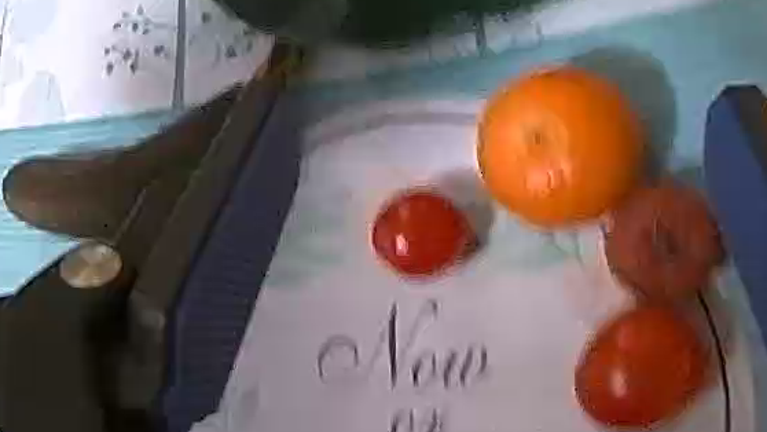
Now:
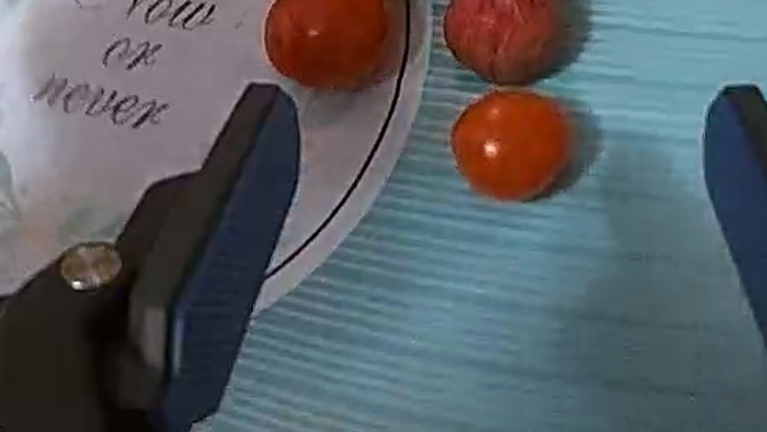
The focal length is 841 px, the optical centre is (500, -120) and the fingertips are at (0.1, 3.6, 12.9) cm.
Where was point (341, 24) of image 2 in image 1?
[661, 371]
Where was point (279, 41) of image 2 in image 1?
[599, 399]
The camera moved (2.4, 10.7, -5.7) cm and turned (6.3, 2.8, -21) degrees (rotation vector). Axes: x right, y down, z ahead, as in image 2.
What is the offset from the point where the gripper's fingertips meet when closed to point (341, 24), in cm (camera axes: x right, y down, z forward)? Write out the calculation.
Same point in image 1: (661, 371)
Lens distortion: too large to triangulate
Depth ≈ 22.1 cm
Right of the camera = (x - centre x) · depth / focal length = (341 - 500) · 22.1 / 841 = -4.2 cm
Down from the camera = (y - centre y) · depth / focal length = (24 - (-120)) · 22.1 / 841 = 3.8 cm
From the fingertips = (right, down, depth) - fingertips = (-4.2, 3.8, 22.1) - (0.1, 3.6, 12.9) = (-4.3, 0.2, 9.2) cm
Would closing now pinch that exact spot? no
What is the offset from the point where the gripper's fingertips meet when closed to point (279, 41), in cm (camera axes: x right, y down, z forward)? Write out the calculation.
Same point in image 1: (599, 399)
Lens distortion: too large to triangulate
Depth ≈ 22.1 cm
Right of the camera ≈ -6.0 cm
Down from the camera ≈ 4.4 cm
From the fingertips = (right, down, depth) - fingertips = (-6.0, 4.4, 22.1) - (0.1, 3.6, 12.9) = (-6.1, 0.8, 9.2) cm
Would closing now pinch that exact spot? no
